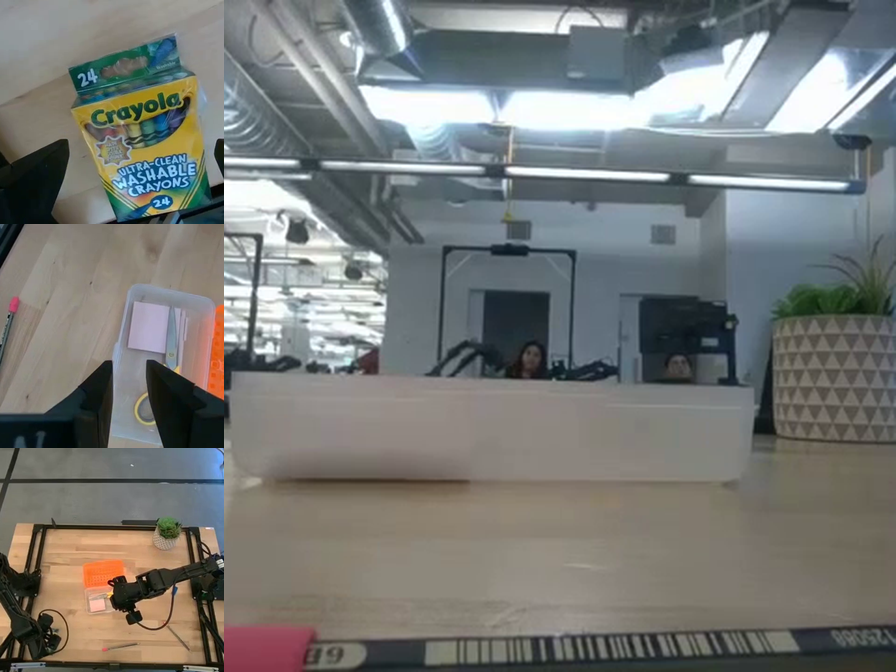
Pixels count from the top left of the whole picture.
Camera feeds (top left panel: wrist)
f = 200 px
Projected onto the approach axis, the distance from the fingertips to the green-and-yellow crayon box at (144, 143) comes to 0.017 m.
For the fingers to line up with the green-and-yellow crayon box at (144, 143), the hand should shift 0.005 m right.
